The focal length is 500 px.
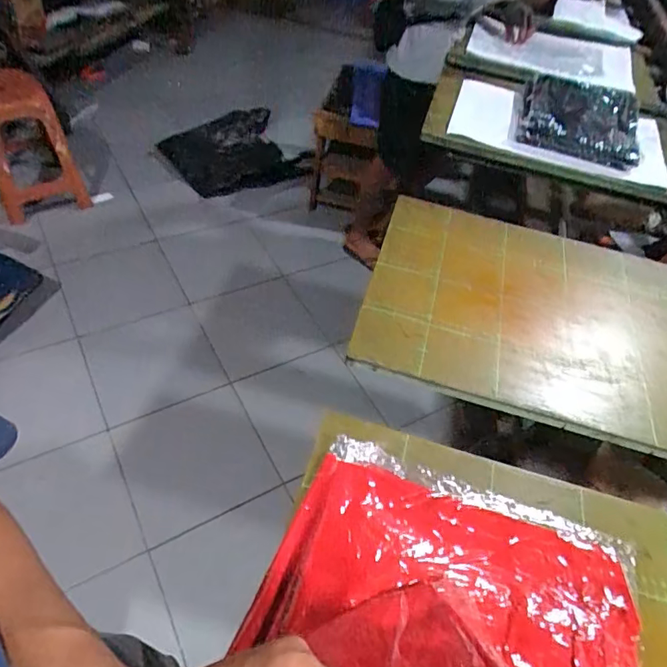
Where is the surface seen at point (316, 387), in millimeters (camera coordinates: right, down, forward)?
(-60, 189, 1746)

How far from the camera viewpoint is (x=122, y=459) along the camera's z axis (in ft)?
4.912

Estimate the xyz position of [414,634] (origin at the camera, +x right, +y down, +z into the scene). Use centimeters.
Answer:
(6.0, 22.5, 37.3)

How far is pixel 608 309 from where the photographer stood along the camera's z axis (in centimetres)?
76.6

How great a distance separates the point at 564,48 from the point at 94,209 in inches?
79.58

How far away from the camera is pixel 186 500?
149.4 centimetres

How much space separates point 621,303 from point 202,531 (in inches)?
50.06

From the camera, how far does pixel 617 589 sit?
0.452m

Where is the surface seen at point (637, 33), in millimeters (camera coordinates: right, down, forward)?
(1108, -1094, 1817)

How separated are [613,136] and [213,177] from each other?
6.253ft

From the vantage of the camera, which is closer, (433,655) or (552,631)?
(433,655)

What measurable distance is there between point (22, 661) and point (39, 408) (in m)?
1.834

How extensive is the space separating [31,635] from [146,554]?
3.998ft

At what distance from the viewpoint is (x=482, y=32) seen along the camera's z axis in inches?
57.95

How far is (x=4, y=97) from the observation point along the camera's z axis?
6.635 ft

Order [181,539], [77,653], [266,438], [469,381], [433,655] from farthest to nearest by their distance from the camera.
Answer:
[266,438], [181,539], [469,381], [433,655], [77,653]

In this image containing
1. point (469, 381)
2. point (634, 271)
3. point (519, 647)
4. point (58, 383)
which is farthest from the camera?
point (58, 383)

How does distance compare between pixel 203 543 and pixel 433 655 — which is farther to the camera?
pixel 203 543

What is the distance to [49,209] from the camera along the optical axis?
2.238 m

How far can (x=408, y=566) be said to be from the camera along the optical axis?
0.443 meters

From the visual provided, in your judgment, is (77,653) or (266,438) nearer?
(77,653)

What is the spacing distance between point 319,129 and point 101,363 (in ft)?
4.063

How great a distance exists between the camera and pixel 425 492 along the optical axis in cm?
49.9
